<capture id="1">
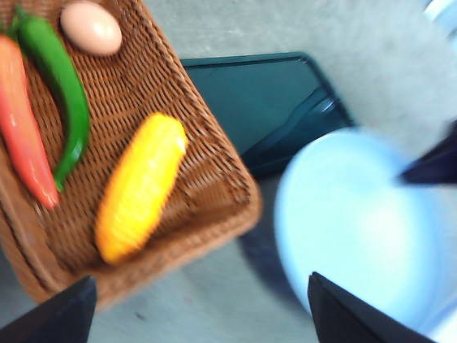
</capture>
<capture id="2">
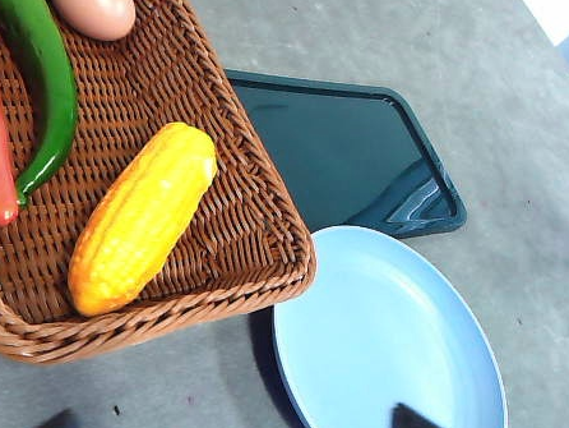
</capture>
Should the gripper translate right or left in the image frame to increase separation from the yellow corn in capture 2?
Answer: Right
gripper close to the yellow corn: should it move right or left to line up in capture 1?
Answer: Left
